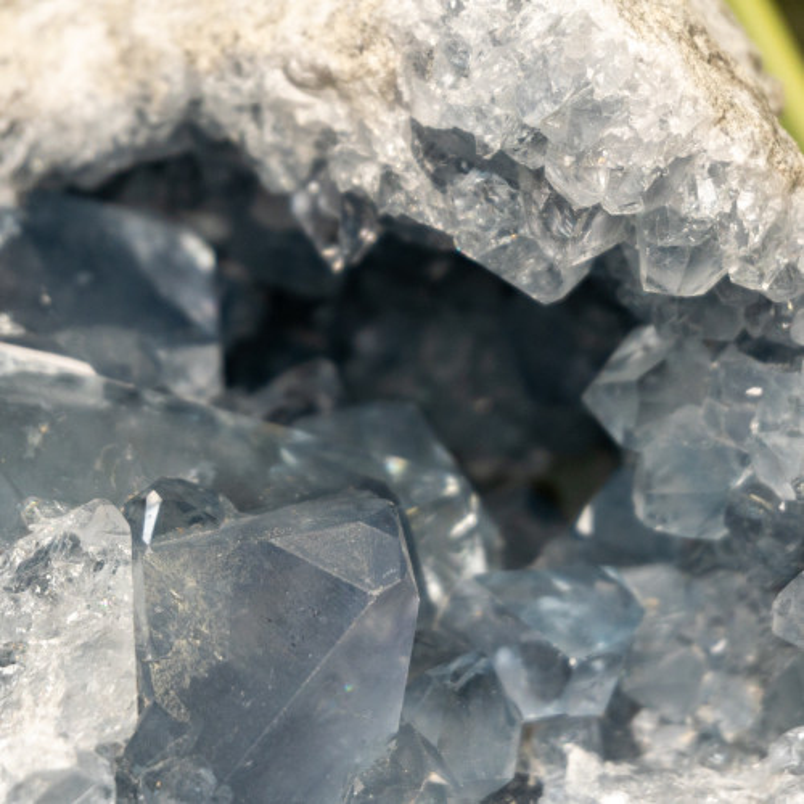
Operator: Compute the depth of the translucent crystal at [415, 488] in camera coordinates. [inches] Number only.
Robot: 4.7
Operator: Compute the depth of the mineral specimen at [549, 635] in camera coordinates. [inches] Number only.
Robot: 4.4
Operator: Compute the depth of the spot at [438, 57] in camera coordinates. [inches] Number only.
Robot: 4.1
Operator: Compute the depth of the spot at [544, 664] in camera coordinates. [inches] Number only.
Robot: 4.4
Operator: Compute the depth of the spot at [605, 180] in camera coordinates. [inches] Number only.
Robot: 4.0
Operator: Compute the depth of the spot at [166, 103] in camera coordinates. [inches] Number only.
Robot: 4.9
